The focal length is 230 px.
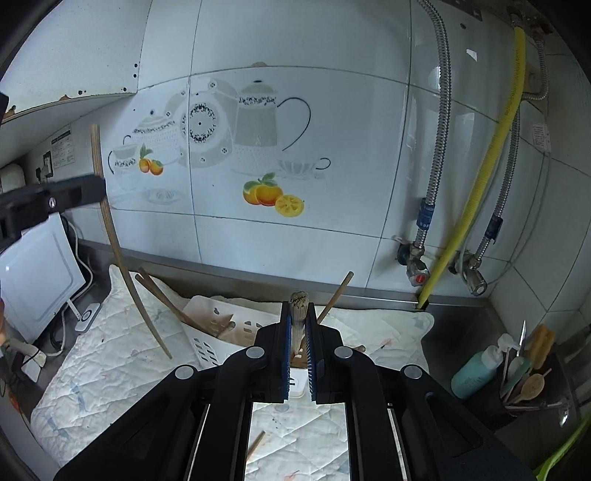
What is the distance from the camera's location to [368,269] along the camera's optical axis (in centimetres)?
39.5

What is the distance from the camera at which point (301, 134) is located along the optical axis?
0.293m

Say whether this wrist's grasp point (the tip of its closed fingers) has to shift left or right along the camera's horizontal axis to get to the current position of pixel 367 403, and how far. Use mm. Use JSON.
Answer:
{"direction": "right", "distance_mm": 20}

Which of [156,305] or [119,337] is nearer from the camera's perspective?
[119,337]

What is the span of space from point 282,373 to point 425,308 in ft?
1.371

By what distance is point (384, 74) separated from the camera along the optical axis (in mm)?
225

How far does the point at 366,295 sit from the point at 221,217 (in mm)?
297

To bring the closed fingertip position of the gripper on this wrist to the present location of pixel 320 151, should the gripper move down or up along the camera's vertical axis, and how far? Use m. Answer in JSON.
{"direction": "up", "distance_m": 0.180}

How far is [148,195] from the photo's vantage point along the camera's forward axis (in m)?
0.376

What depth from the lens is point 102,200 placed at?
0.345 feet

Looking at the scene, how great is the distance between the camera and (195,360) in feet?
1.203

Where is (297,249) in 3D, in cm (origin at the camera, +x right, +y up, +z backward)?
(0.6, 0.4, -39.4)

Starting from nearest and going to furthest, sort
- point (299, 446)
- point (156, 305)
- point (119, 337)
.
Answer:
point (299, 446), point (119, 337), point (156, 305)

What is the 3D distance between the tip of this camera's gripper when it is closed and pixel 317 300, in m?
0.291

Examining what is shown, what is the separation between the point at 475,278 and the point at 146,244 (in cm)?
66.5

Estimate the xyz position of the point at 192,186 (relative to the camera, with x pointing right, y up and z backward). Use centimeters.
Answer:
(-17.7, 11.3, -35.6)

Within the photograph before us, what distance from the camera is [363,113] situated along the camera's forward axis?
263 mm

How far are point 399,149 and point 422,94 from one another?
98mm

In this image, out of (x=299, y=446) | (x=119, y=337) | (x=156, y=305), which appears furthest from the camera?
(x=156, y=305)

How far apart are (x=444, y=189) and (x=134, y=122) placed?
1.831 feet

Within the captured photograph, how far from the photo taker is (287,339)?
88 mm

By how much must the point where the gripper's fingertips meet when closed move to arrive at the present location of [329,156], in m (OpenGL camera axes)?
(0.049, 0.173, -0.175)

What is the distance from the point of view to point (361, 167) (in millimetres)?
305

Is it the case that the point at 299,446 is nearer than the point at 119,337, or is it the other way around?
the point at 299,446

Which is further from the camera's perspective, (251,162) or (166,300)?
(251,162)

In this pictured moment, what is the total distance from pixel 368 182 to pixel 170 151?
0.333 metres

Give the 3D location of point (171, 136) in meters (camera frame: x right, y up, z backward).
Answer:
(-0.209, 0.195, -0.310)
